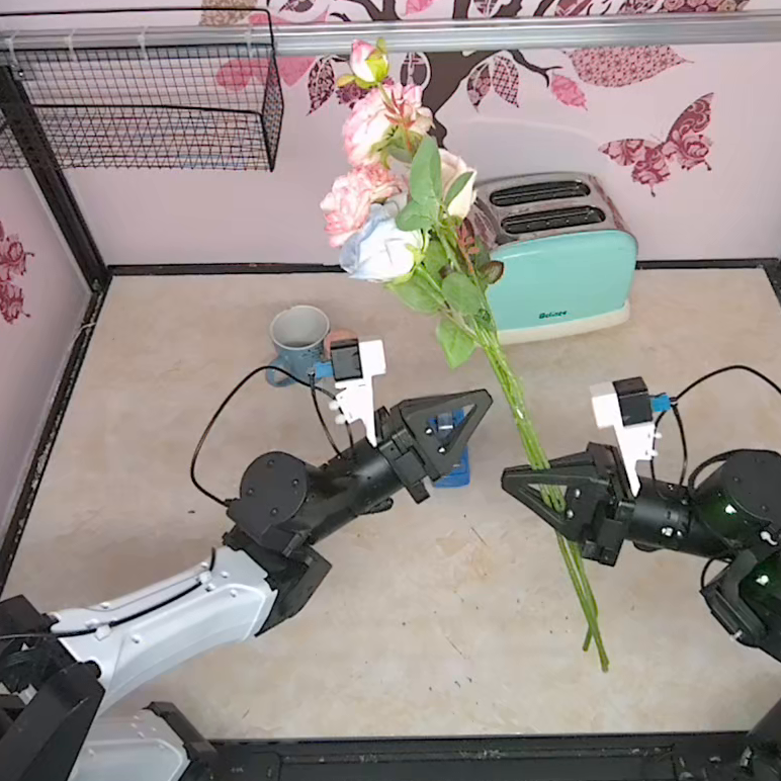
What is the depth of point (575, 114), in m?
1.074
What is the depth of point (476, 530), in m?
0.937
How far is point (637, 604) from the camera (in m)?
0.880
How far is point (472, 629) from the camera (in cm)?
86.3
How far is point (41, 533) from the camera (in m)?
0.939
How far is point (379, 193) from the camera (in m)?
0.580
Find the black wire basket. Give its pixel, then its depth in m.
(6, 109), 0.980 m
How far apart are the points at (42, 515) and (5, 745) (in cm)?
60.0
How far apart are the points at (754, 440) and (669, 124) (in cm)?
47.7
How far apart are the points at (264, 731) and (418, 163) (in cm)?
64.1
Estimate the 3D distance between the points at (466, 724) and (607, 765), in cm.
15.2
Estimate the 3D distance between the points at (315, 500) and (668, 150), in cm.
84.4
